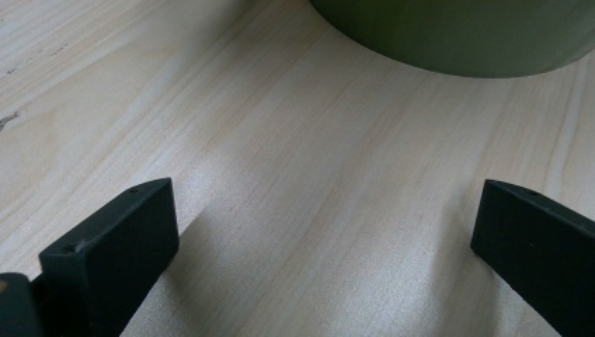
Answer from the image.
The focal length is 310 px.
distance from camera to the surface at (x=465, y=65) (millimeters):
125
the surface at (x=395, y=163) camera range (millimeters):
111
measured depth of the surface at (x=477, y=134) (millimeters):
117
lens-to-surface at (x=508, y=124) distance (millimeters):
120
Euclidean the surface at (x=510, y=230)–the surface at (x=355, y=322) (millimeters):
48
